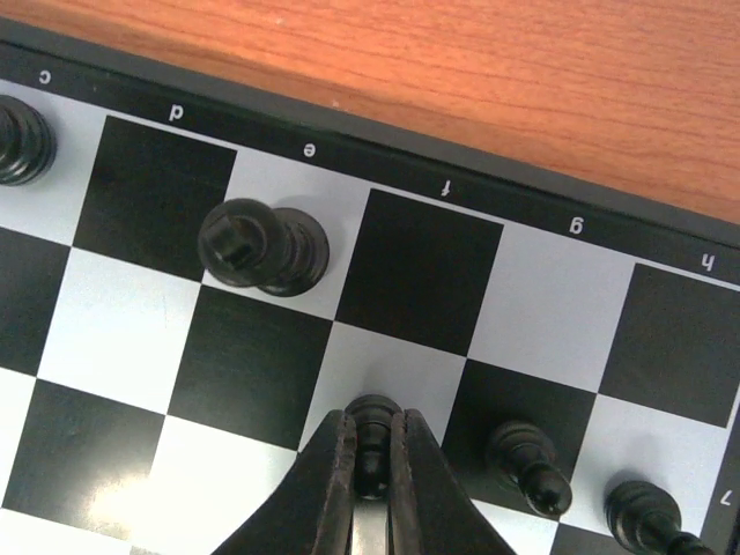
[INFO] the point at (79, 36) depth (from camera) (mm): 119
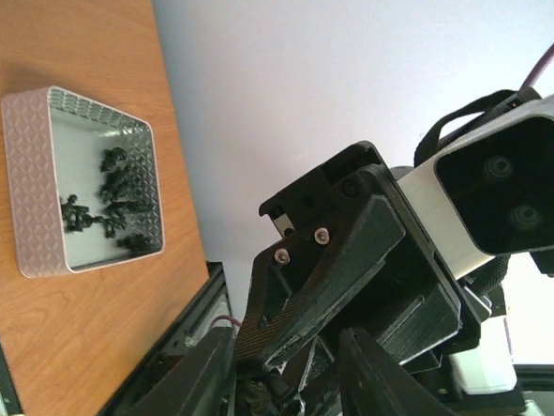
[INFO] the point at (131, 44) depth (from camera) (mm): 551
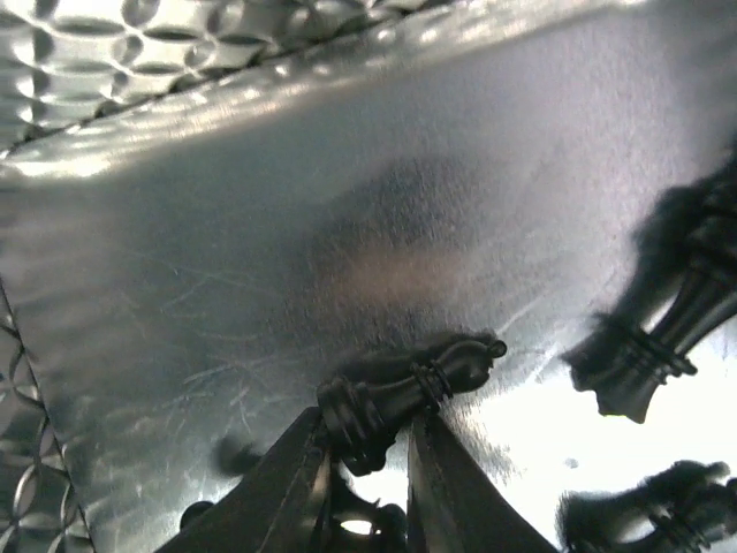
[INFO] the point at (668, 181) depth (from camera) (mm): 86
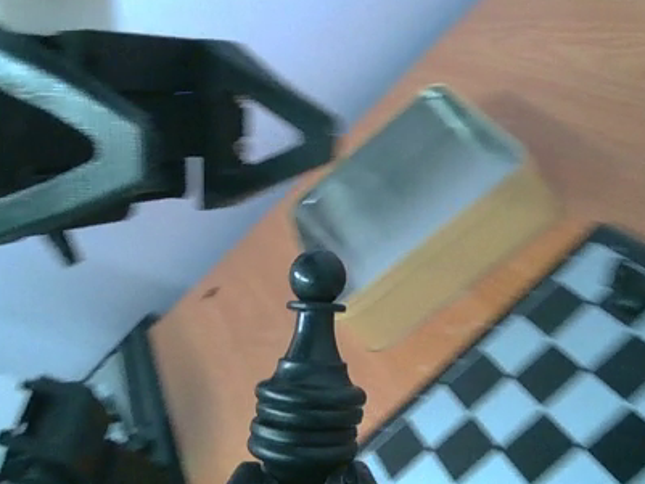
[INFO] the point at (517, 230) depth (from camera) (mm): 449
